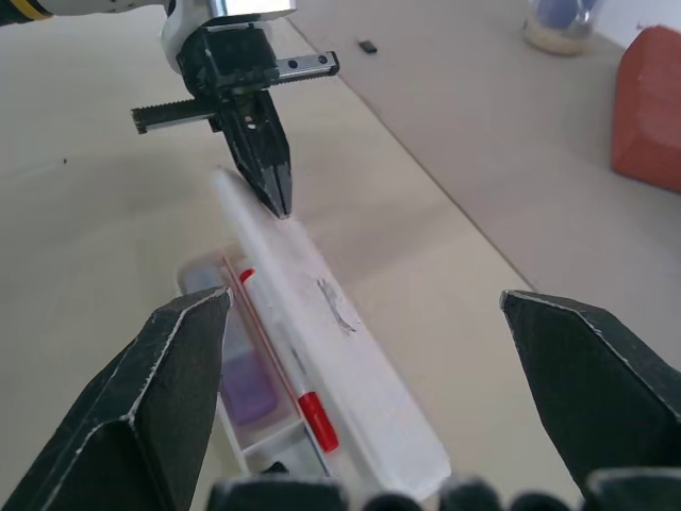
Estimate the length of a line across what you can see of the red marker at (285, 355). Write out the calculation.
Actual size ≈ 12.2 cm
Opposite edges: (244, 271), (333, 450)
Apparent size = √((333 − 244)² + (450 − 271)²) = 200 px
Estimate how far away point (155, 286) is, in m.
0.284
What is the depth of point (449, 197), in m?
0.358
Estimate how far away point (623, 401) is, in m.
0.064
